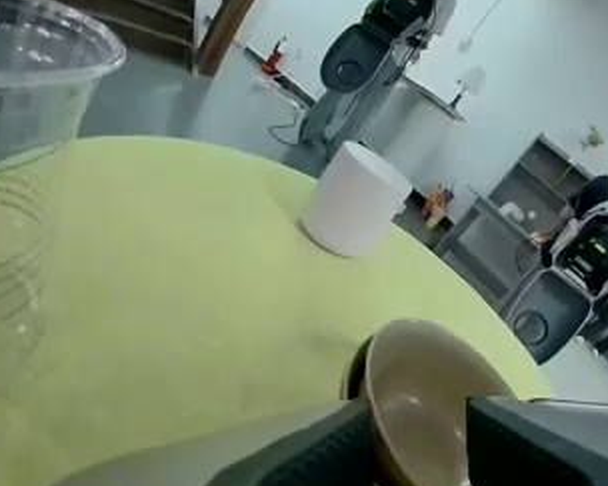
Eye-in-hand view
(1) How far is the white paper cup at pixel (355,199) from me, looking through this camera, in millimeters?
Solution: 265 mm.
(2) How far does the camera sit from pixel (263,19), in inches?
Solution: 138.8 in.
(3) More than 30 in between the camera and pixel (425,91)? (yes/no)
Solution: Yes.
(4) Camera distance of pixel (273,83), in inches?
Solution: 117.9 in.
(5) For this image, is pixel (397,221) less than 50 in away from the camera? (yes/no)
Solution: No.
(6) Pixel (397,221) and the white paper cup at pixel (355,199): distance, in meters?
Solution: 1.560 m.
